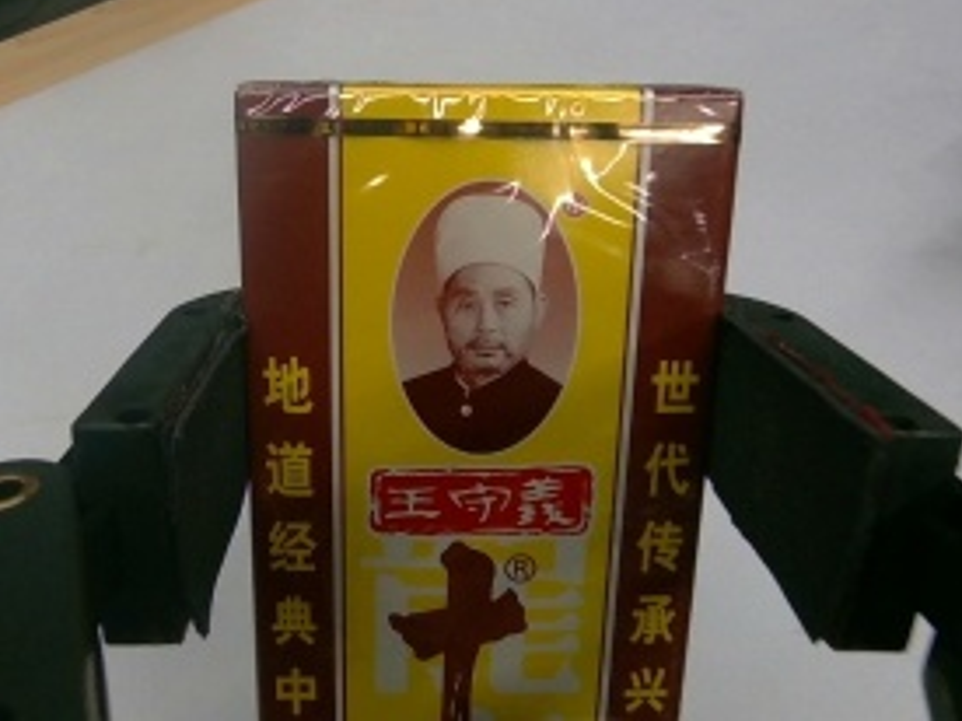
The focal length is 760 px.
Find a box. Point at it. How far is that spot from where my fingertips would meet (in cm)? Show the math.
Where the fingertips would meet: at (467, 351), depth ~ 11.4 cm
Box: at (487, 222), depth ~ 8.5 cm
Forward = object depth - fingertip depth = 8.5 - 11.4 = -2.9 cm
Right of the fingertips ~ 0.0 cm
Down from the fingertips ~ -1.6 cm
Straight-line distance = sqrt(forward**2 + right**2 + down**2) = sqrt((-2.9)**2 + 0.0**2 + (-1.6)**2) = 3.3 cm
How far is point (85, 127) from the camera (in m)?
0.327
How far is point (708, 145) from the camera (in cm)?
8.3
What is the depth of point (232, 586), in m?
0.203
